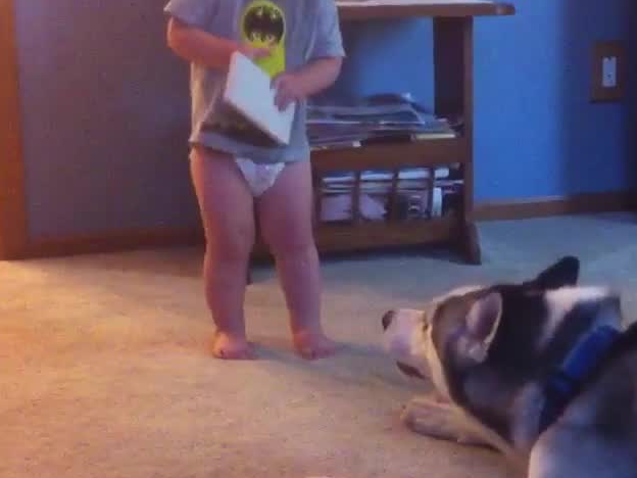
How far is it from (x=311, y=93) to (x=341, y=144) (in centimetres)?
63

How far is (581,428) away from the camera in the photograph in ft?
5.15

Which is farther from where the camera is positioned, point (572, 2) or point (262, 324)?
point (572, 2)

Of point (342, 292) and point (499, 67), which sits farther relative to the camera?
point (499, 67)

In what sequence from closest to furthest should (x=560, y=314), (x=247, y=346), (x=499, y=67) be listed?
(x=560, y=314)
(x=247, y=346)
(x=499, y=67)

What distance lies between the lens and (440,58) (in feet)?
11.1

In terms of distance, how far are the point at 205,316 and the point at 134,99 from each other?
30.2 inches

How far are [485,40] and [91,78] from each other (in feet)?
3.38

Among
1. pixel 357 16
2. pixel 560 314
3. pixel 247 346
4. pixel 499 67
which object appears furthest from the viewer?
pixel 499 67

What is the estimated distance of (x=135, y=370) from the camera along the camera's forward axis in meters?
2.44

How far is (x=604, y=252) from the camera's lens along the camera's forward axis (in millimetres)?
3222

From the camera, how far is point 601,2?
3.65m

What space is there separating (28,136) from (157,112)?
0.31m

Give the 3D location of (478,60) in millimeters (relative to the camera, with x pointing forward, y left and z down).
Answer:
(3594, -420, -469)

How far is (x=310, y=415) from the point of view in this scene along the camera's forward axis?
86.7 inches

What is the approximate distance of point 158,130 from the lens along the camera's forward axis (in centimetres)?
337

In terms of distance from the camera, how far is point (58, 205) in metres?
3.33

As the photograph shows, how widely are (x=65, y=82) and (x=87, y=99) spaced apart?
0.06 m

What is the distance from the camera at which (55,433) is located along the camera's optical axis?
2.14 metres

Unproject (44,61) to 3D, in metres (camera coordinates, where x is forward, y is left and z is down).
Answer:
(3.27, 0.64, -0.42)

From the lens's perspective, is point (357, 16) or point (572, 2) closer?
point (357, 16)

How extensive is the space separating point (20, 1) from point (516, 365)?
1.95 meters

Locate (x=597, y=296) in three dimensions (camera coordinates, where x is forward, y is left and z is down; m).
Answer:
(1.68, -0.34, 0.07)
